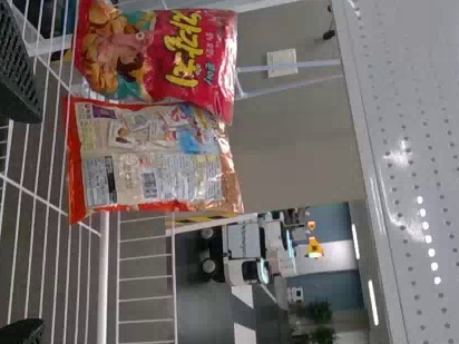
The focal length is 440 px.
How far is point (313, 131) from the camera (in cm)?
166.5
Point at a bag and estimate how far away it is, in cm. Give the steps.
Position in the image: (146, 55)
Edges: (75, 40), (234, 68)
Size in the image = sqrt((234 - 75)^2 + (68 - 40)^2) = 161 px
True size: about 21.6 cm
Depth = focal length * true size / size in the image = 440 * 21.6 / 161 = 59.0 cm
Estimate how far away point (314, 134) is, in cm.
166.1
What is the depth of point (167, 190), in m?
0.527
